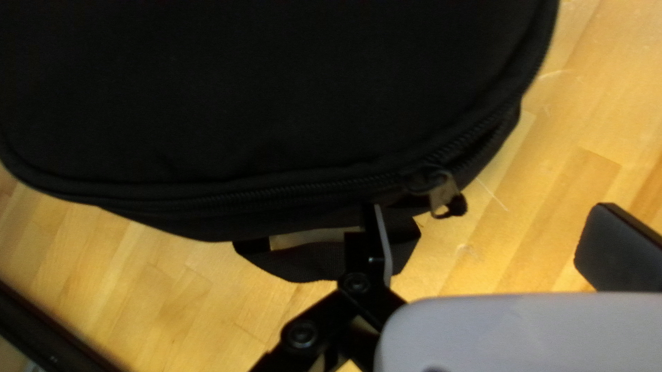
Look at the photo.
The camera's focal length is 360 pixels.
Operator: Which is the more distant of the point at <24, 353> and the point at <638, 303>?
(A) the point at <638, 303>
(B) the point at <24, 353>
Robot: (B)
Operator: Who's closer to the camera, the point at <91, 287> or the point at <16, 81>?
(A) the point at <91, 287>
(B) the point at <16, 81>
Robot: (B)
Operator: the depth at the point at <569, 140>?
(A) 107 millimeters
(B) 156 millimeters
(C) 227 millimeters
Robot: (C)
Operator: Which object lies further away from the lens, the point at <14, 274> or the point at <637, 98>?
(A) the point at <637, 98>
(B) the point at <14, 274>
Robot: (B)
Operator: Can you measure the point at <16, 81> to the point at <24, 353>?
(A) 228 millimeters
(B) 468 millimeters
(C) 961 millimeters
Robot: (A)
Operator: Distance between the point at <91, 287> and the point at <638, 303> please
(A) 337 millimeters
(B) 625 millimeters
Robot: (A)
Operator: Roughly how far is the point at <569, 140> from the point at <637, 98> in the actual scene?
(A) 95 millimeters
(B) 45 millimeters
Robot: (B)
